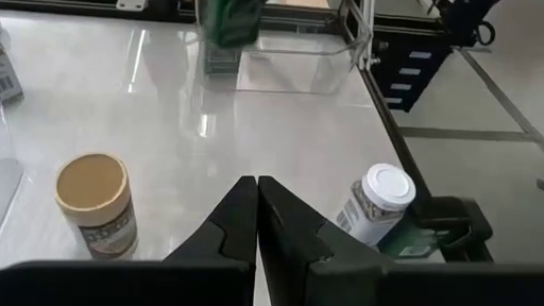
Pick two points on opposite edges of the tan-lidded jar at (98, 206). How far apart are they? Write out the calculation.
True size ≈ 5.4 cm
Endpoints: (63, 213), (131, 201)
Apparent size = √((131 - 63)² + (213 - 201)²) = 69 px
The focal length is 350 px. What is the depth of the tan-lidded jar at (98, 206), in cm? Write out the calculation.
Depth = focal length · true size / apparent size = 350 · 5.4 / 69 = 27.4 cm
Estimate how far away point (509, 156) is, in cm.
173.9
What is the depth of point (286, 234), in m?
0.070
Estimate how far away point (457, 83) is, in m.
2.138
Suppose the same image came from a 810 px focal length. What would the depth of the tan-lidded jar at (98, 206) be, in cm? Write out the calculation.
Depth = focal length · true size / apparent size = 810 · 5.4 / 69 = 63.4 cm
